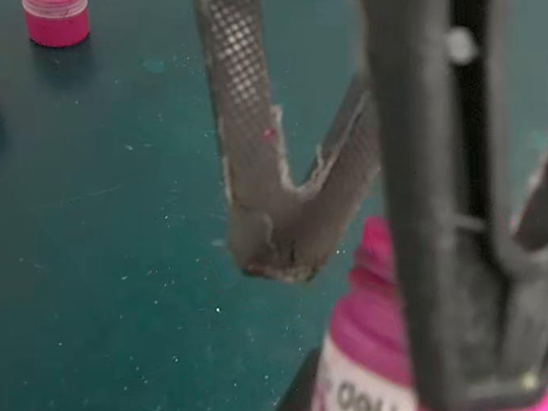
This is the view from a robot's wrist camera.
Estimate the true distance between the spot at x=251, y=334 and the spot at x=13, y=243. Give it in centimetres.
11.6 centimeters
Estimate the true distance between the spot at x=363, y=354 and the spot at x=35, y=105. Give it in centimetres.
32.5 centimeters
Estimate the true distance between the spot at x=320, y=387 and the spot at x=57, y=254. Give it in centimetres.
24.6 centimeters
